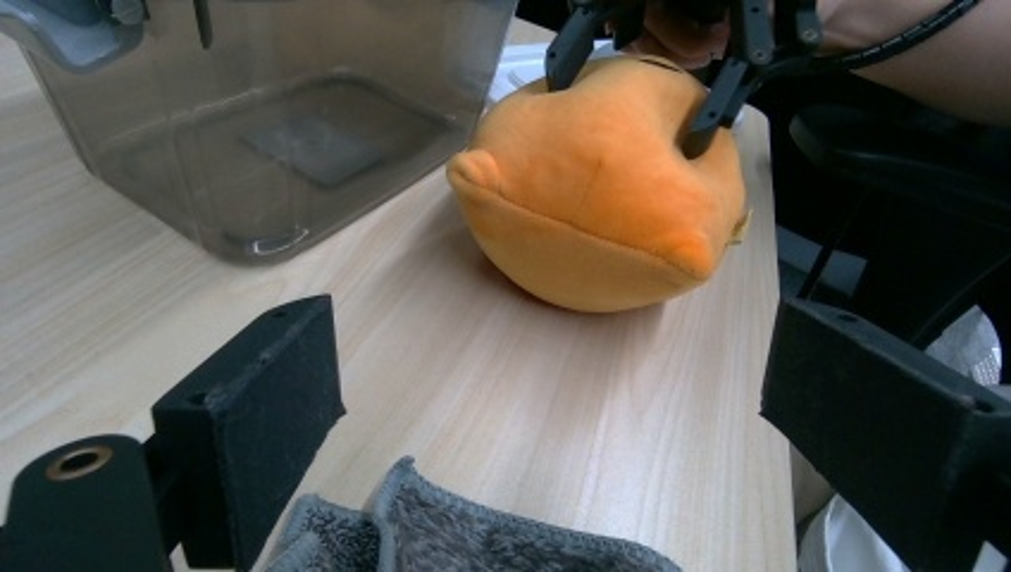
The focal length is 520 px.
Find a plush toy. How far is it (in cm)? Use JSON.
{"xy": [604, 220], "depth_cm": 19.8}
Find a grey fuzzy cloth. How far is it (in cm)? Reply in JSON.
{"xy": [425, 530], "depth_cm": 15.5}
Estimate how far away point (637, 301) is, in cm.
22.3
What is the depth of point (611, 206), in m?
0.20
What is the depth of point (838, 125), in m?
0.39
